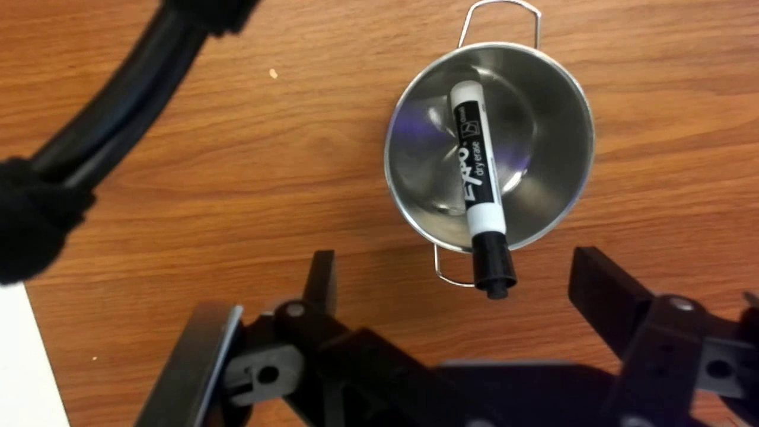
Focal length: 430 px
Operator: Where along the depth axis is the slim white-and-black Expo dry-erase marker, counting from the camera? Reply in plain English.
Robot: Somewhere near 227 mm.
